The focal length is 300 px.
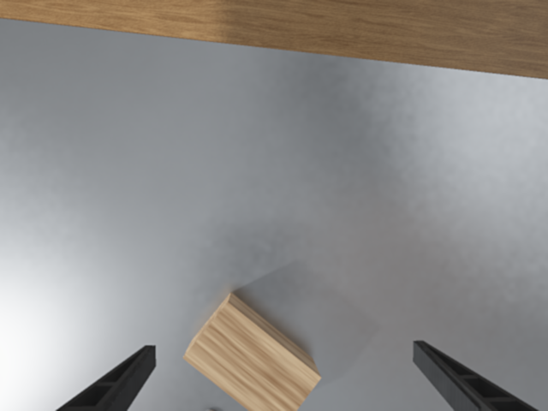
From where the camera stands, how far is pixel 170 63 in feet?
0.82

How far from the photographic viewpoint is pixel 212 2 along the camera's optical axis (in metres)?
1.08

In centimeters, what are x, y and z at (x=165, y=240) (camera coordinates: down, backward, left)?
(2.8, -24.4, 8.7)

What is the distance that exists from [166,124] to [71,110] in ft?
0.24

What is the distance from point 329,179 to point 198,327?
0.16 metres

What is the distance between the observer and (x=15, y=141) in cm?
24.0

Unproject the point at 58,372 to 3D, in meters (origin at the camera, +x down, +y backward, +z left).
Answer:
(0.127, -0.234, 0.164)

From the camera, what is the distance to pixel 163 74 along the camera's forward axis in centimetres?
25.1

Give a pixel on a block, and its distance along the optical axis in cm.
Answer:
[252,360], 21.4 cm

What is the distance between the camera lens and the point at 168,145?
0.814 feet

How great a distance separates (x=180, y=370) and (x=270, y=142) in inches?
7.70

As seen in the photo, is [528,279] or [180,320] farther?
[528,279]

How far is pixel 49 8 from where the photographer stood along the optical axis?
1.04m

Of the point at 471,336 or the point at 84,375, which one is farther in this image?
the point at 471,336

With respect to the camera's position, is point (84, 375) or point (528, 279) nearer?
point (84, 375)

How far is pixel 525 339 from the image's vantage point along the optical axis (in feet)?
0.86

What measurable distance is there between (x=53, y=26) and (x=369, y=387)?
389 millimetres

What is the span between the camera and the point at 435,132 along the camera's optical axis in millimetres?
265
